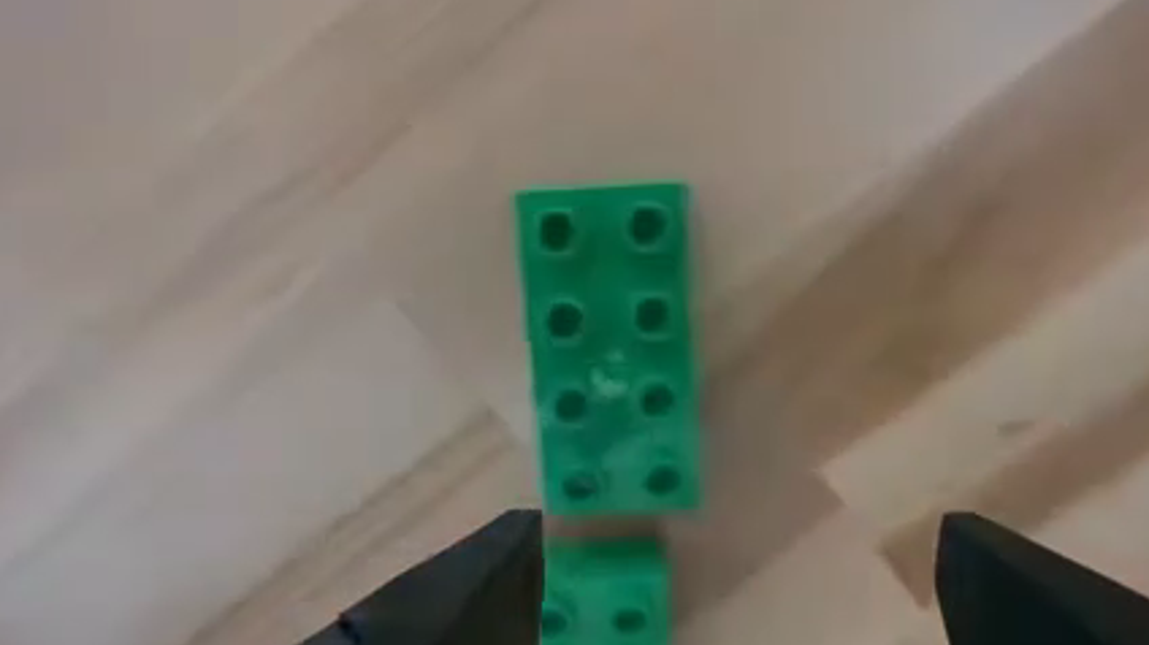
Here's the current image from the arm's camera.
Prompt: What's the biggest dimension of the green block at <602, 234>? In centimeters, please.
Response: 6.3

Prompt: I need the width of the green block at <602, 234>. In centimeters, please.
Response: 3.0

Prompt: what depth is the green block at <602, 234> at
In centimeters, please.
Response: 16.1

